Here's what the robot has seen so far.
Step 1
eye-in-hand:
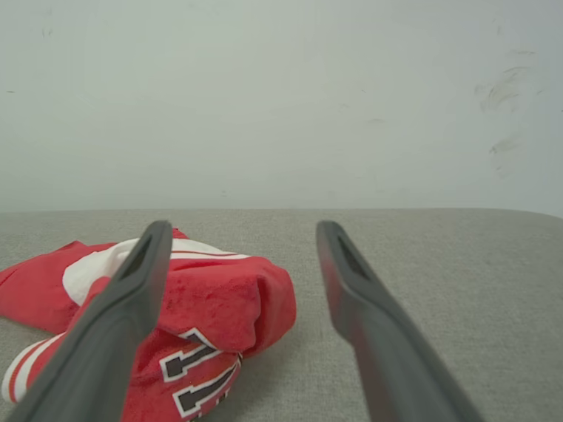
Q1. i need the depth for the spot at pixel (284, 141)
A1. 63.8 cm

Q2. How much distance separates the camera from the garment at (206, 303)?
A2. 18.5 cm

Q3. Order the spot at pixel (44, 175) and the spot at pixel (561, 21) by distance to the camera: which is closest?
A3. The spot at pixel (561, 21)

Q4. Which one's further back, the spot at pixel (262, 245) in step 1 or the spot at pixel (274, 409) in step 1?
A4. The spot at pixel (262, 245) in step 1

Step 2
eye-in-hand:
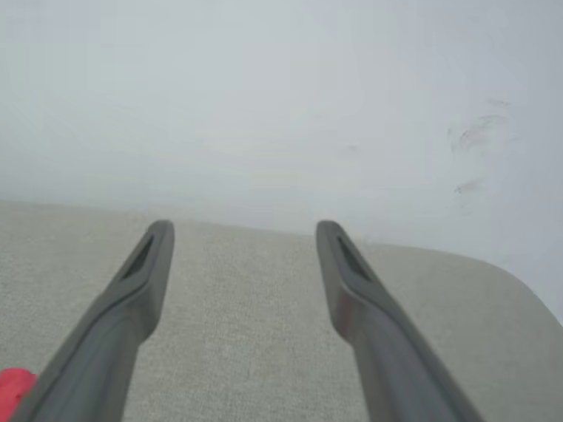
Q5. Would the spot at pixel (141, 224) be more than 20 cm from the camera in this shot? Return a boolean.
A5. True

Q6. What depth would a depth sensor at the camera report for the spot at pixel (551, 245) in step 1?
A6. 39.9 cm

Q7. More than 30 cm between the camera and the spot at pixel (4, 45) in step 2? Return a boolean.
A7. True

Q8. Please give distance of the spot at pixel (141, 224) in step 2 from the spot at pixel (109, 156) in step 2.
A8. 25.3 cm

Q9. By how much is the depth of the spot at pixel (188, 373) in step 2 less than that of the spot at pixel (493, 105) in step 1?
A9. 31.9 cm

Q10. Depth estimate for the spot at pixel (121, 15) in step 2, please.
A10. 54.8 cm

